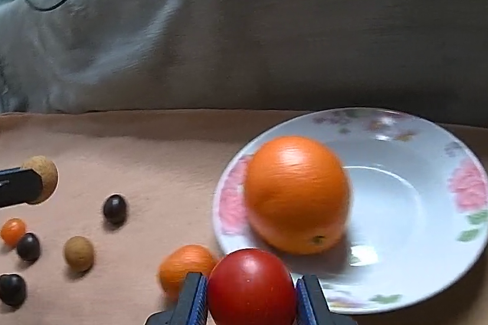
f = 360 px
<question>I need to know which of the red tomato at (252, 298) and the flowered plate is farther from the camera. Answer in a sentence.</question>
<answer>Of the two, the red tomato at (252, 298) and the flowered plate, the farther is the flowered plate.</answer>
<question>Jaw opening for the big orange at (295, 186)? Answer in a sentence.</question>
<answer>The breadth of the big orange at (295, 186) is about 0.060 m.</answer>
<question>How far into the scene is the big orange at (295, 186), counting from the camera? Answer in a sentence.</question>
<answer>Relative to the camera, the big orange at (295, 186) sits at a depth of 0.190 m.</answer>
